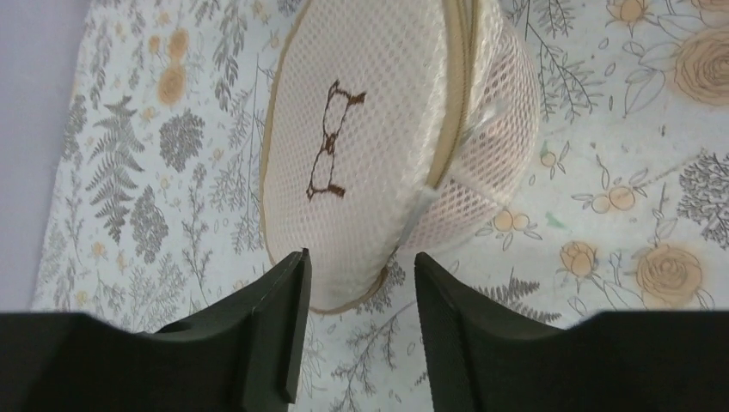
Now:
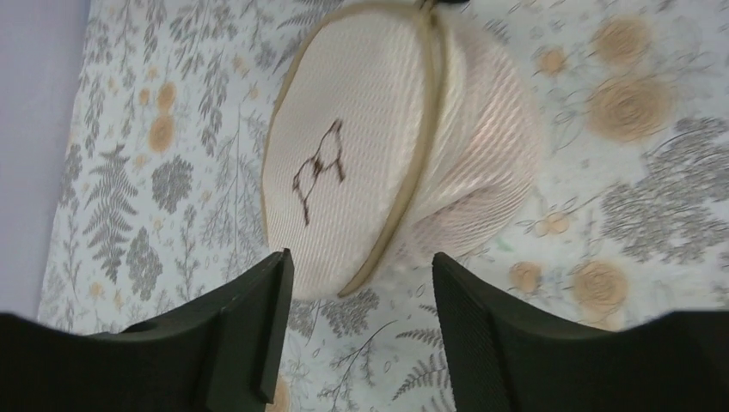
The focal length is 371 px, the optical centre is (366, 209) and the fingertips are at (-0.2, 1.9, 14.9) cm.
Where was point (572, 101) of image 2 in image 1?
[652, 57]
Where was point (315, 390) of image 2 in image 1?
[329, 368]
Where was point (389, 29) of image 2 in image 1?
out of view
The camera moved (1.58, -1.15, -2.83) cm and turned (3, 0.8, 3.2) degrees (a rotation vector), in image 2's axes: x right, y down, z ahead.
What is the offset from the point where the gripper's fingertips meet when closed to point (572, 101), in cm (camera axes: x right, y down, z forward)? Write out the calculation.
Same point in image 1: (652, 57)
Lens distortion: small
Without the rotation = (652, 57) rotated by (-3, -0.8, -3.2) degrees = (630, 66)
Parallax in x = 630 - 572 = 58 px
Pixels from centre = 630 - 366 = 264 px
Depth = (focal length * move right - pixels from centre * move ahead) / parallax = (371 * 1.58 - 264 * (-2.83)) / 58 = (586.18 - (-747.12)) / 58 = 1333.3 / 58 = 23.0 cm
Right of the camera ~ 13.0 cm
Down from the camera ~ -6.8 cm
Offset = (right, down, depth) - fingertips = (13.0, -6.8, 23.0) - (-0.2, 1.9, 14.9) = (13.2, -8.7, 8.1) cm
Between the fingers? no
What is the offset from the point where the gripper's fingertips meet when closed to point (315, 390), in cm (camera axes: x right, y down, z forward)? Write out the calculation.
Same point in image 1: (329, 368)
Lens distortion: small
Without the rotation = (329, 368) rotated by (-3, -0.8, -3.2) degrees = (333, 394)
Parallax in x = 333 - 315 = 18 px
Pixels from centre = 333 - 366 = -33 px
Depth = (focal length * move right - pixels from centre * move ahead) / parallax = (371 * 1.58 - (-33) * (-2.83)) / 18 = (586.18 - 93.39) / 18 = 492.79 / 18 = 27.4 cm
Right of the camera = (x - centre x) * depth / focal length = (315 - 366) * 27.4 / 371 = -3.8 cm
Down from the camera = (y - centre y) * depth / focal length = (390 - 209) * 27.4 / 371 = 13.4 cm
Offset = (right, down, depth) - fingertips = (-3.8, 13.4, 27.4) - (-0.2, 1.9, 14.9) = (-3.6, 11.5, 12.5) cm
Between the fingers? no
